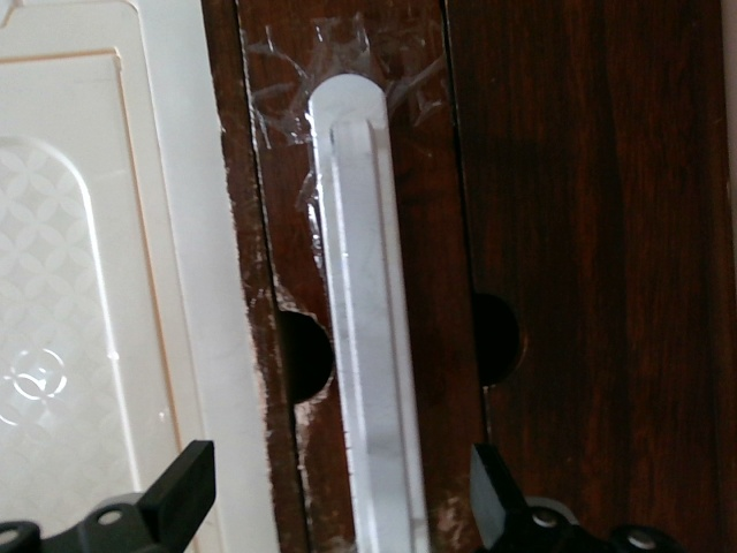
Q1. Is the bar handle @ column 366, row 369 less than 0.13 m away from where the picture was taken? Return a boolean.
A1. False

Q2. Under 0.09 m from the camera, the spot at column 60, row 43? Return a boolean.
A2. False

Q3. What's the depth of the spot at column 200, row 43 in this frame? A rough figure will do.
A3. About 0.19 m

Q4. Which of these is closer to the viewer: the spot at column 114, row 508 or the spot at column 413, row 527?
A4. The spot at column 114, row 508

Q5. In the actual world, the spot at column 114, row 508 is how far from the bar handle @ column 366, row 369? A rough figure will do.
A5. About 0.10 m

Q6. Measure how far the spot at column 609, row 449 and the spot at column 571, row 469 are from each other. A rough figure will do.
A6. About 0.02 m

